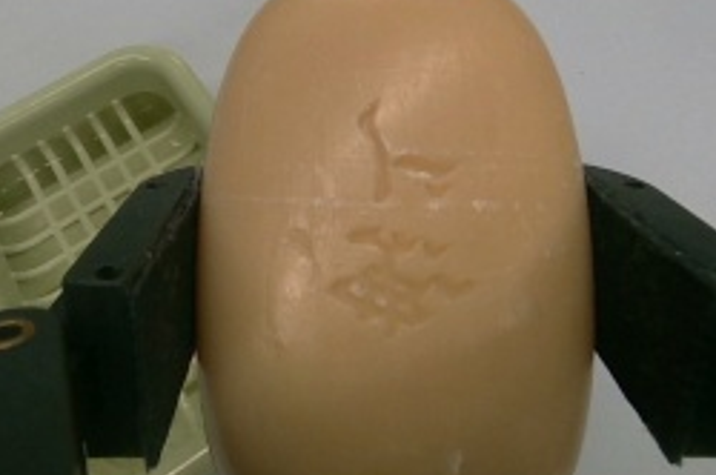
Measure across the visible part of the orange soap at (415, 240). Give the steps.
Physical size ≈ 5.1 cm
Edge pixels: (201, 240), (588, 240)
Size in the image = 588 − 201 = 387 px
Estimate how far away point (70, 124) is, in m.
0.20
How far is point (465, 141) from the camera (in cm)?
7.9
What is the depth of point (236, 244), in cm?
7.9
